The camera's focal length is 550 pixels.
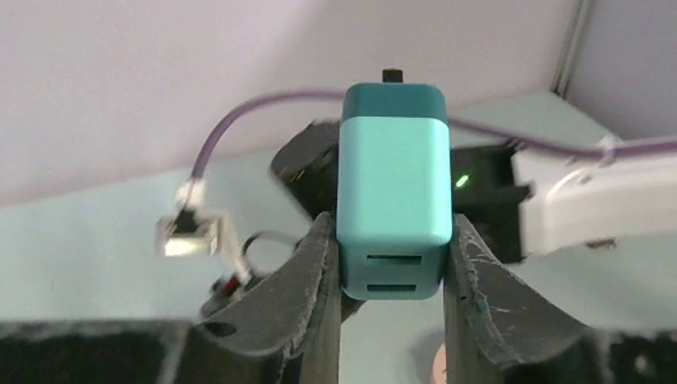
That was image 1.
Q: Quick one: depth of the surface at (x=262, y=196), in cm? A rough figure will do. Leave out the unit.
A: 82
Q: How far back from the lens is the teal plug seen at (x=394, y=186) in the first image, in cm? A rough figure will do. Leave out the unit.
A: 12
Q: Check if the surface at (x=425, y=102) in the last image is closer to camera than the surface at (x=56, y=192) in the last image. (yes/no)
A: Yes.
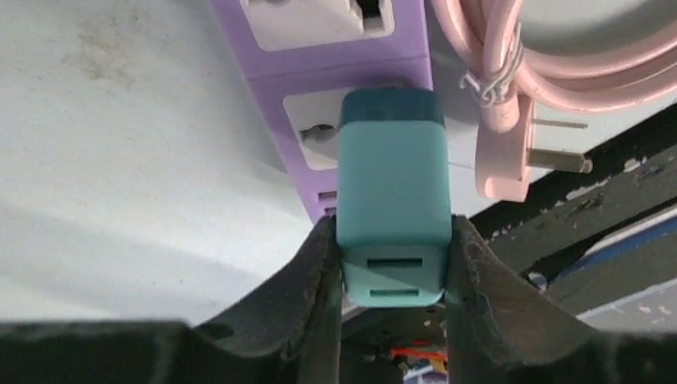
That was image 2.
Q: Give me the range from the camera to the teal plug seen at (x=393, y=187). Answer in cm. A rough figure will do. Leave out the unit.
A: 13
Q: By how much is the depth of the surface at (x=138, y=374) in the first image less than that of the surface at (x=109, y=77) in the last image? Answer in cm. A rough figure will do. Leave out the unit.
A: 15
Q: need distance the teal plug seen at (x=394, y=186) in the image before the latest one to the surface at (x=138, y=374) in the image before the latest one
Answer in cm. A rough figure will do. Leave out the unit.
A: 9
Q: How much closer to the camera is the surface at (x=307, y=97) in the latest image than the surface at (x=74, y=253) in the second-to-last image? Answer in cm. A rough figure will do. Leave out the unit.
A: 58
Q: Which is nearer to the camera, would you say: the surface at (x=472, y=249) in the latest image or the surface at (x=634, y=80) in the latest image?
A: surface at (x=472, y=249) in the latest image
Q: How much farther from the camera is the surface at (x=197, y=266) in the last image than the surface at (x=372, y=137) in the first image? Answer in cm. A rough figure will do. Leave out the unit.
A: 17
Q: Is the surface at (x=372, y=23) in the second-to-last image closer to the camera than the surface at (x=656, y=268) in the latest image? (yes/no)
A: No.
